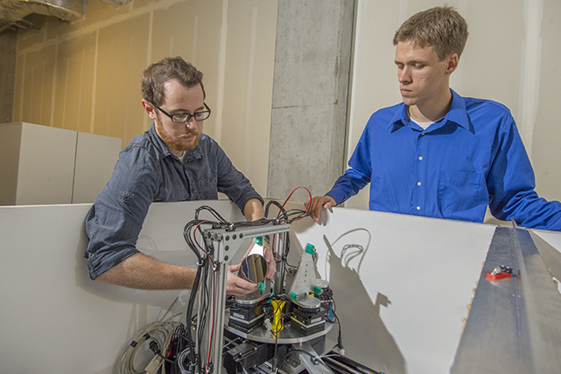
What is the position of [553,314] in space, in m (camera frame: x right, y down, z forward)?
(0.31, 0.15, 0.35)

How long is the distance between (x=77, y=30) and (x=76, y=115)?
4.31 feet

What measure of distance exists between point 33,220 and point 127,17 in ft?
12.9

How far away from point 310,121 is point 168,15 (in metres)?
2.44

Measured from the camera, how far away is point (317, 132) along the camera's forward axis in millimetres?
2320

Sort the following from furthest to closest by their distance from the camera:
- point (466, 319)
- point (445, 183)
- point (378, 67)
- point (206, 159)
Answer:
point (378, 67) → point (206, 159) → point (445, 183) → point (466, 319)

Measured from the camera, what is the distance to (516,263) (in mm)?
581

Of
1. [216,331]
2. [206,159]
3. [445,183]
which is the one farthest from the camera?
[206,159]

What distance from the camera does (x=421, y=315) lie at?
45.4 inches

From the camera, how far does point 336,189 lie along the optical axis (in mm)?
1520

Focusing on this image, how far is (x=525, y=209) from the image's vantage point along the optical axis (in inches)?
46.3

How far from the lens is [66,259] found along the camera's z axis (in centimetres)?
111

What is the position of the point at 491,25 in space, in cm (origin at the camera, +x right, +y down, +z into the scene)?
(129, -99, 186)

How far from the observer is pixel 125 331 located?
1.30m

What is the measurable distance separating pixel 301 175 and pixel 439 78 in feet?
4.20

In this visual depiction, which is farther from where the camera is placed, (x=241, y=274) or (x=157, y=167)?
(x=157, y=167)

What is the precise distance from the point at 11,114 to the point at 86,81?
2238 mm

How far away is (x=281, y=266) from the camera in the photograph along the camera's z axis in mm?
1190

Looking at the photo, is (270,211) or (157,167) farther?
(270,211)

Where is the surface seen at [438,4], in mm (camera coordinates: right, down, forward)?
(1038, -1202, 2013)

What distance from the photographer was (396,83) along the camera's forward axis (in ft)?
7.12

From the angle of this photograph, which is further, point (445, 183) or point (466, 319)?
point (445, 183)

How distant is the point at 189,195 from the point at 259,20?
2.09 meters
